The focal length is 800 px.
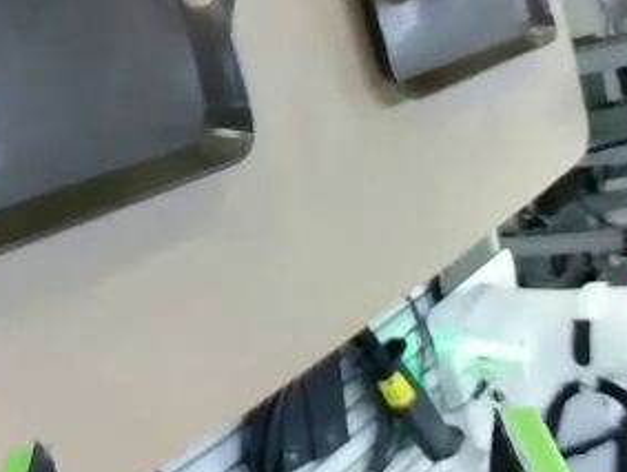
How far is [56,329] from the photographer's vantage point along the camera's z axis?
46.5 cm

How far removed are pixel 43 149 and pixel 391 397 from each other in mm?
553

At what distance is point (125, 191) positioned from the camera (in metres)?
0.493

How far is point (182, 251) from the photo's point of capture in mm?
568

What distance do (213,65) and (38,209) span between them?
187 millimetres

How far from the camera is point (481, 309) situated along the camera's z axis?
1.035m

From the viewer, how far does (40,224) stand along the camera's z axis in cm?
44.2

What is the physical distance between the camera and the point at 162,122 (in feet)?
1.755

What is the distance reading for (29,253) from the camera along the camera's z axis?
1.467 ft

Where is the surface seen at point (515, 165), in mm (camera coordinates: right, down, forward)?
(259, -87, 1005)

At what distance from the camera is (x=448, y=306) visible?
1035 millimetres

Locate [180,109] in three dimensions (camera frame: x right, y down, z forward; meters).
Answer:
(-0.092, -0.088, 0.550)

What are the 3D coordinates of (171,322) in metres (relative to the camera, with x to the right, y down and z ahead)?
(-0.098, 0.062, 0.557)

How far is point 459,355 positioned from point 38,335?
677 millimetres

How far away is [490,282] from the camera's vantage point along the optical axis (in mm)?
1079
